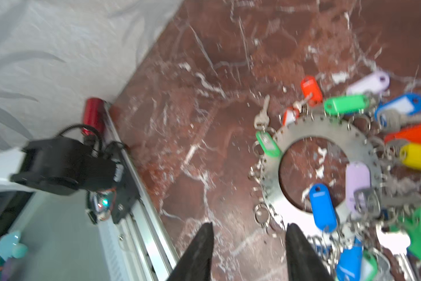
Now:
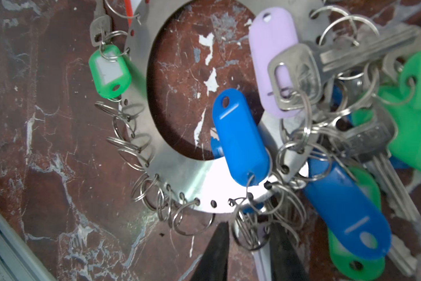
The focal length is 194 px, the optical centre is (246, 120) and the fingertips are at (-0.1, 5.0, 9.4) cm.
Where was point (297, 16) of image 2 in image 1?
[371, 172]
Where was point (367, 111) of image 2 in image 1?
[396, 227]
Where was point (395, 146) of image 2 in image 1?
[410, 247]
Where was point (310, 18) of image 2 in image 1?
[375, 177]
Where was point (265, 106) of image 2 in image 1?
[345, 204]
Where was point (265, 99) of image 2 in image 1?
[347, 200]
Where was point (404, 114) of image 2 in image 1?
[414, 232]
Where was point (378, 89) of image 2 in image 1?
[401, 218]
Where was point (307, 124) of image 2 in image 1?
[361, 221]
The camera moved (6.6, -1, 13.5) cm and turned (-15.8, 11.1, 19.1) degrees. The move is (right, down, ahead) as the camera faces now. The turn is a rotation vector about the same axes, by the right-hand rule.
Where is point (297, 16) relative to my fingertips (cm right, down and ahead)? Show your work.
Match in image 1: (371, 172)
Lens distortion: small, but non-square pixels can throw off triangulation
Estimated depth: about 9.1 cm
Right of the camera: about 2.4 cm
Down from the camera: about -4.6 cm
Offset = (right, down, depth) - fingertips = (2.4, -4.6, 9.1) - (-0.1, 5.0, 9.4) = (2.5, -9.6, -0.3) cm
Between the fingers? no
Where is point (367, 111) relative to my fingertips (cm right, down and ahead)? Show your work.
Match in image 1: (396, 227)
Lens distortion: small, but non-square pixels can throw off triangulation
Estimated depth: about 8.0 cm
Right of the camera = (x - centre x) * depth / focal length = (367 - 246) * 8.0 / 194 = 5.0 cm
Down from the camera = (y - centre y) * depth / focal length = (111 - 120) * 8.0 / 194 = -0.4 cm
Offset = (right, down, depth) - fingertips = (5.0, -0.4, 8.0) - (-0.1, 5.0, 9.4) = (5.1, -5.4, -1.4) cm
Between the fingers? no
